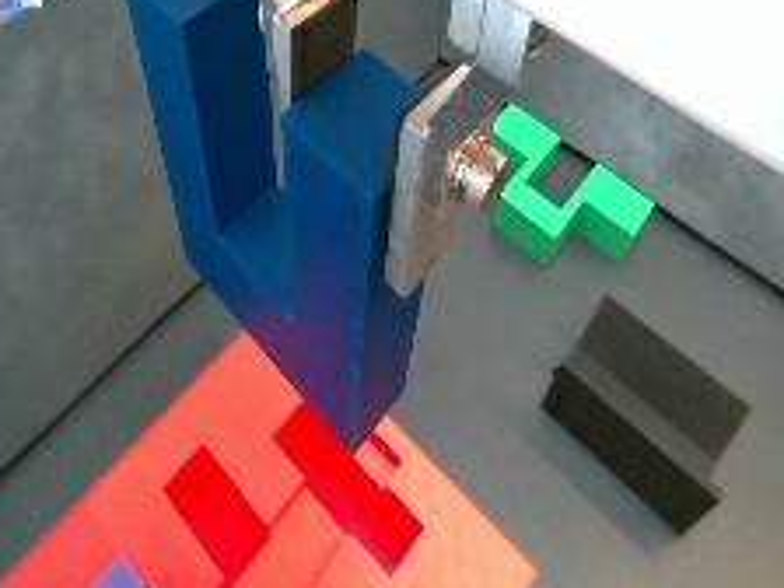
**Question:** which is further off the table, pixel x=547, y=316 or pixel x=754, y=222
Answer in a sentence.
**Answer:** The one that's higher is pixel x=754, y=222.

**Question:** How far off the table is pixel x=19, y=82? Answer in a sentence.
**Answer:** Measured up from the table, pixel x=19, y=82 is at 5.4 inches.

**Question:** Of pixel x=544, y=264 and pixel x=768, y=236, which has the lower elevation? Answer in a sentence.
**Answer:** The one that's lower is pixel x=544, y=264.

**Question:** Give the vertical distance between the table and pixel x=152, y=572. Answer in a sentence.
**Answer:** Relative to the table, the height of pixel x=152, y=572 is 2.1 inches.

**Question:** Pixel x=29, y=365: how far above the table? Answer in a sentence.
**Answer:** Measured up from the table, pixel x=29, y=365 is at 1.4 inches.

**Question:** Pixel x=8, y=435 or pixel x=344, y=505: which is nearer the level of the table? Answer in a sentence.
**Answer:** The one that's lower is pixel x=8, y=435.

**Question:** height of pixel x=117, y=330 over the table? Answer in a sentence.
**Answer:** Pixel x=117, y=330 is 0.7 inches above the table.

